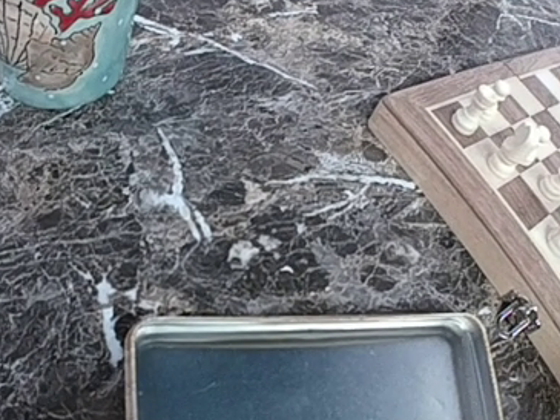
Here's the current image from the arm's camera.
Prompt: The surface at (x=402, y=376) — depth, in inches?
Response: 9.2 in.

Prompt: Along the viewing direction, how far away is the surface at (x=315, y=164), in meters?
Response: 0.291 m.

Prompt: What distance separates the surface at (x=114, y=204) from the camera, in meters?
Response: 0.241 m.

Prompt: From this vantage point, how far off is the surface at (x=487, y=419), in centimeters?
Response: 23.3 cm.

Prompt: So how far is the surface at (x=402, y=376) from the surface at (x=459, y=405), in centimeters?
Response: 3.4 cm.

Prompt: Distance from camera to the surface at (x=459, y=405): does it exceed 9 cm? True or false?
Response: True.

